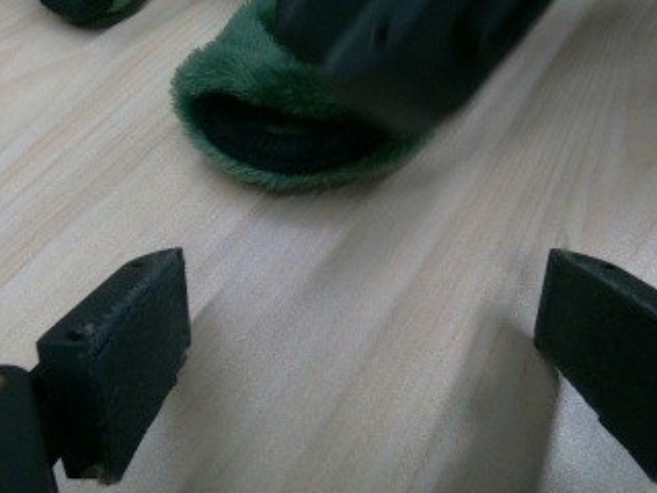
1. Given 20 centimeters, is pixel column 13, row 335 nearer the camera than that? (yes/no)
yes
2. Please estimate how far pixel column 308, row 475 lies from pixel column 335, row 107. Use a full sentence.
The direct distance between pixel column 308, row 475 and pixel column 335, row 107 works out to 8.1 centimeters.
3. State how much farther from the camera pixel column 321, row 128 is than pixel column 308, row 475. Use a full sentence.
How much farther pixel column 321, row 128 is than pixel column 308, row 475 from the camera: 2.2 centimeters.
